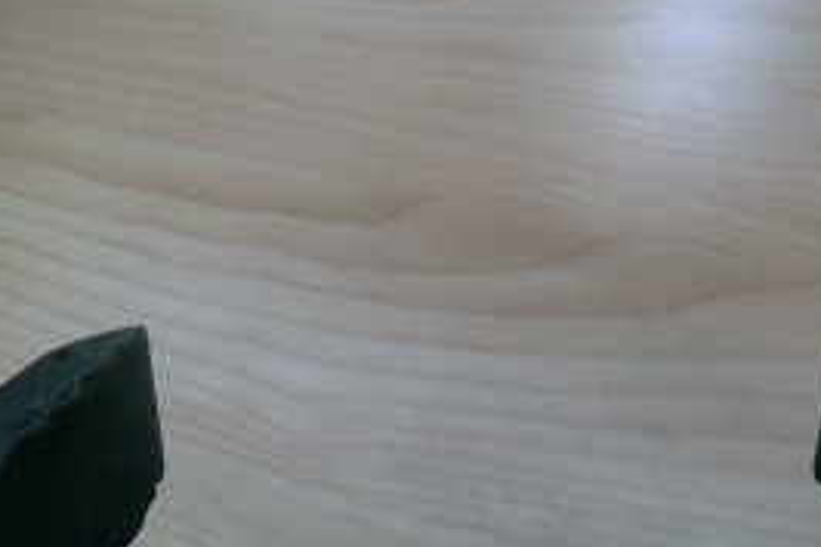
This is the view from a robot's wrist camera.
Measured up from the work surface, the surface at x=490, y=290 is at 0 cm.
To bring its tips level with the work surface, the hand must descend 5 cm.
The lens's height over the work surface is 15 cm.
